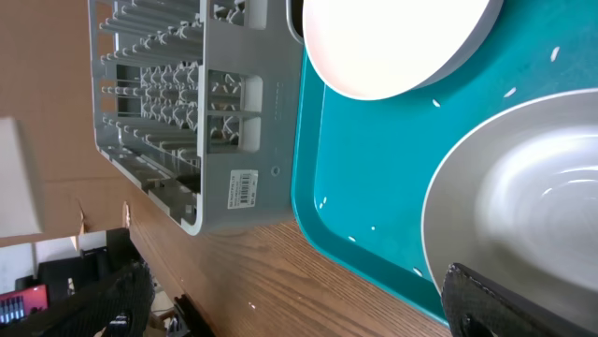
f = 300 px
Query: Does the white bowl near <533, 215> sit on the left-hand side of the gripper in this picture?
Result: No
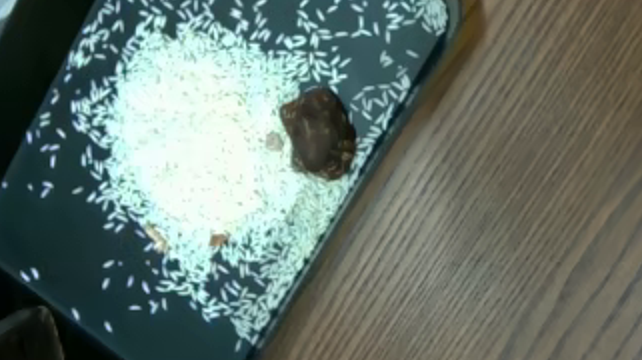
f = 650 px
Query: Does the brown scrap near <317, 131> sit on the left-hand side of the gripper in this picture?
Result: Yes
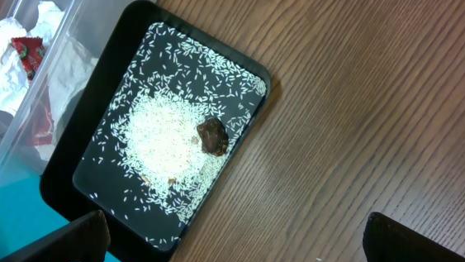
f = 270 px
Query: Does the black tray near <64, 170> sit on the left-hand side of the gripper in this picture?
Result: Yes
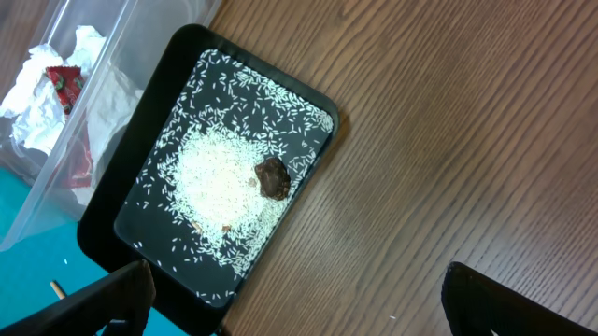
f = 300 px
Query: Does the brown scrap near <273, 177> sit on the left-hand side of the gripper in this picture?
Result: Yes
